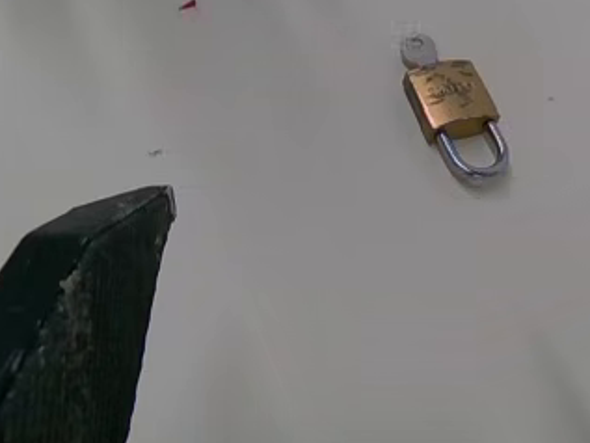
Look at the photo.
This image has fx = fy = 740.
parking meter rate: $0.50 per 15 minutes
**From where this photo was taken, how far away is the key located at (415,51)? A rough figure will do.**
~235 mm.

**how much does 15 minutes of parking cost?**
$0.50

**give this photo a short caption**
brass padlock on a pale surface

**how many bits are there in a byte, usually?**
eight bits

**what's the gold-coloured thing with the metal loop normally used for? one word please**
locking

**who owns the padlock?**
i can't tell who owns it from a photo.

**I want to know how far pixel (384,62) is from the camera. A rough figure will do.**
~232 mm.

